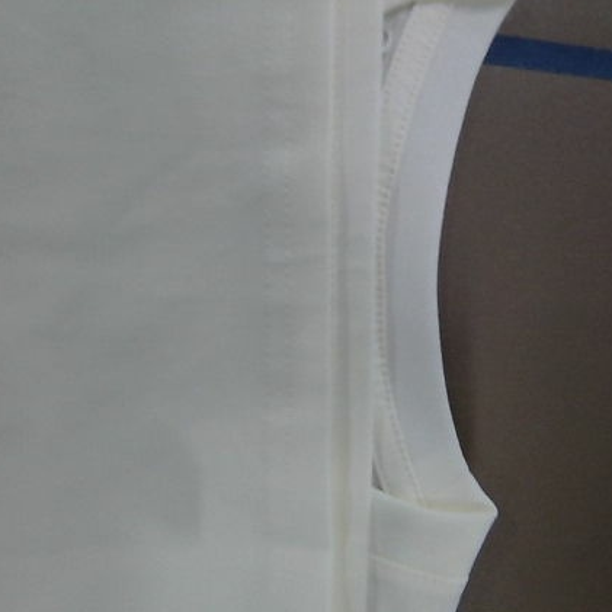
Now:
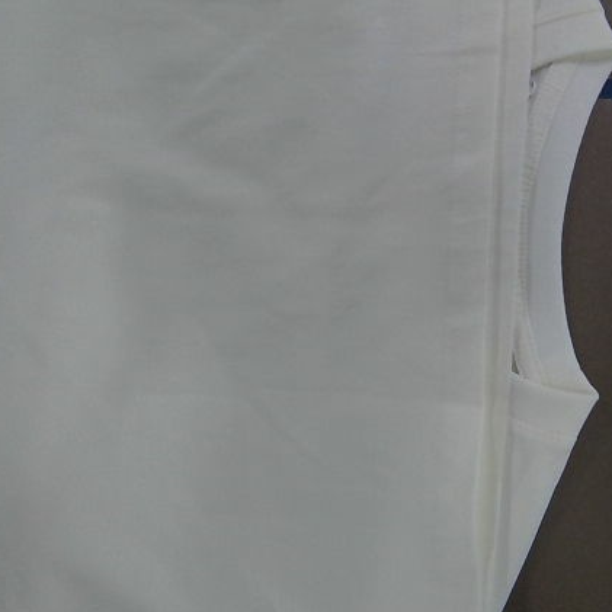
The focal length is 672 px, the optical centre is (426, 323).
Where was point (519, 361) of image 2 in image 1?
[382, 469]
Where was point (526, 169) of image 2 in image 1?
[383, 171]
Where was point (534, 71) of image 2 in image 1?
[389, 14]
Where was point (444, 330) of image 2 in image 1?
[262, 434]
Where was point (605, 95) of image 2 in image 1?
[493, 59]
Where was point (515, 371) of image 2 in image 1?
[377, 486]
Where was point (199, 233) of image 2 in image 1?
out of view
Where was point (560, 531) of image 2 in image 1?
out of view
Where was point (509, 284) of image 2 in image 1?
[363, 353]
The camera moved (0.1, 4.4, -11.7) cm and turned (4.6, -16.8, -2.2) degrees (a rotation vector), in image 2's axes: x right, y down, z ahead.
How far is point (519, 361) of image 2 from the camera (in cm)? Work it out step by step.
In image 1: (382, 469)
Lens distortion: small
Without the rotation = (382, 469) rotated by (-4.6, 16.8, 2.2) degrees = (576, 533)
Disparity in y = 533 − 361 = 172 px
Pixels from centre = 533 − 323 = 210 px
Depth = (focal length × move down − pixels from centre × move ahead) / disparity = (672 × 4.4 − 210 × (-11.7)) / 172 = (2956.8 − (-2457)) / 172 = 5413.8 / 172 = 31.5 cm
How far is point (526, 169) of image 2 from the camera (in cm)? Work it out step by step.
In image 1: (383, 171)
Lens distortion: small
Without the rotation = (383, 171) rotated by (-4.6, 16.8, 2.2) degrees = (587, 226)
Disparity in x = 587 − 526 = 61 px
Pixels from centre = 587 − 426 = 161 px
Depth = (focal length × move right − pixels from centre × move ahead) / disparity = (672 × 0.1 − 161 × (-11.7)) / 61 = (67.2 − (-1883.7)) / 61 = 1950.9 / 61 = 32.0 cm
